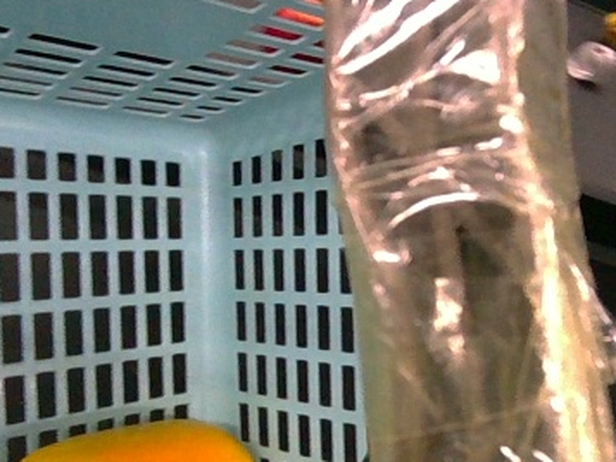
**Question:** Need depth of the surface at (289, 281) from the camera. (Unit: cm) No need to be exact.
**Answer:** 34 centimetres

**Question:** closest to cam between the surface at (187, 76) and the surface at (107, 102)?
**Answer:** the surface at (187, 76)

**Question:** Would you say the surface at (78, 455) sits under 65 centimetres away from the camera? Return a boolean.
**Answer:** true

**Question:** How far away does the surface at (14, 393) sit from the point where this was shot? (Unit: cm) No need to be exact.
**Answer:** 32 centimetres

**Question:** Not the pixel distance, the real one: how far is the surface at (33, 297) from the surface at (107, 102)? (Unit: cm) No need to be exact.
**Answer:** 9 centimetres

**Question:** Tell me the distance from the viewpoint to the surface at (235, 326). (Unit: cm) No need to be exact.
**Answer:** 37 centimetres

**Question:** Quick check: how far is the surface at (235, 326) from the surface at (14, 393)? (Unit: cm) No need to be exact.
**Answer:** 11 centimetres

